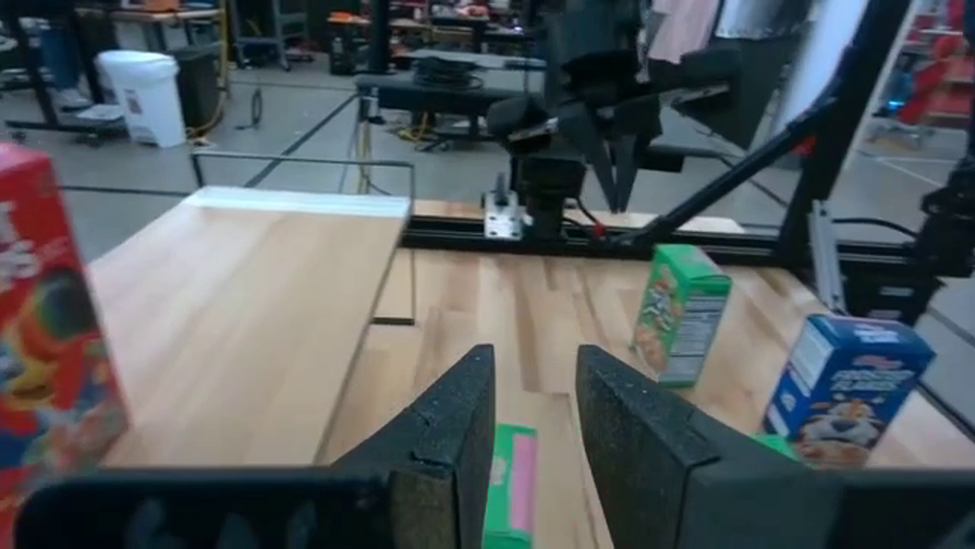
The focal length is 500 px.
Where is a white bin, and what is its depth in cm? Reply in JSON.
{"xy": [140, 70], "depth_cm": 322.6}
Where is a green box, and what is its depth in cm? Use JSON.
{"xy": [509, 516], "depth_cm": 21.3}
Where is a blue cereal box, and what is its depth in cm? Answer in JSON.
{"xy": [861, 359], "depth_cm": 35.4}
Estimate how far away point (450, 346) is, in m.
0.509
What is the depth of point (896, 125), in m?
5.025
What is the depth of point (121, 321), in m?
0.278
